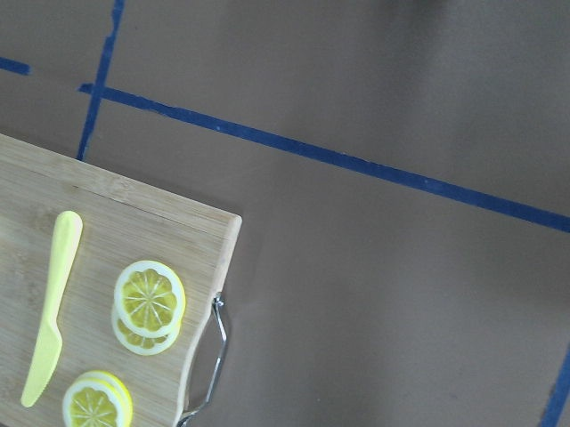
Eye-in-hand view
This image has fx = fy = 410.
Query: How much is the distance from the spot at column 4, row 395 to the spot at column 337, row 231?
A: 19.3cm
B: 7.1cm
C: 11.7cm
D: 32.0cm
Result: D: 32.0cm
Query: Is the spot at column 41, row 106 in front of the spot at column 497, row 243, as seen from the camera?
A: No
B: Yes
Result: A: No
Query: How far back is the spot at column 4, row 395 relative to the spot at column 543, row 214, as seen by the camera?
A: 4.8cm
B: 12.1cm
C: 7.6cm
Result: C: 7.6cm
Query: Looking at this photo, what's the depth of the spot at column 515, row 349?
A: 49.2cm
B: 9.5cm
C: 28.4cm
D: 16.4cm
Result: C: 28.4cm
